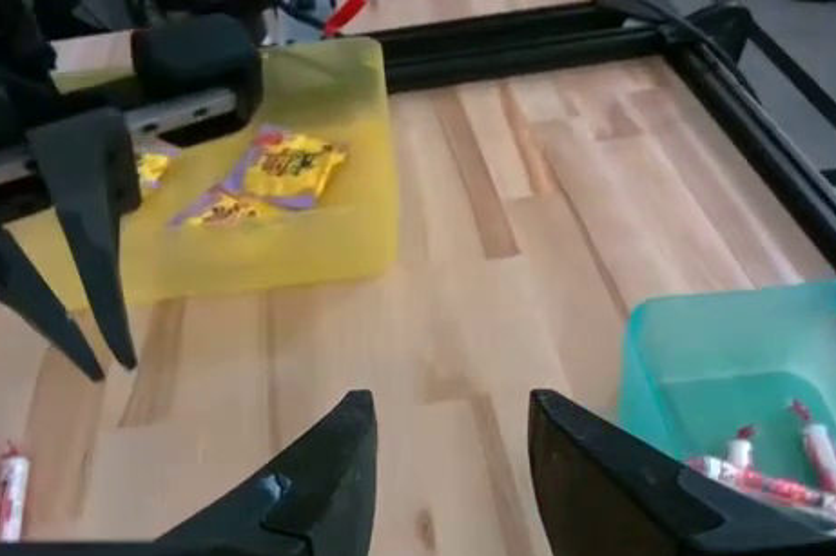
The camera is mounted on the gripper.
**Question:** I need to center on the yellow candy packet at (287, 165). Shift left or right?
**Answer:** left

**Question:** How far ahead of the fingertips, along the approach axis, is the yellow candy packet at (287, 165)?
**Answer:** 13.9 in

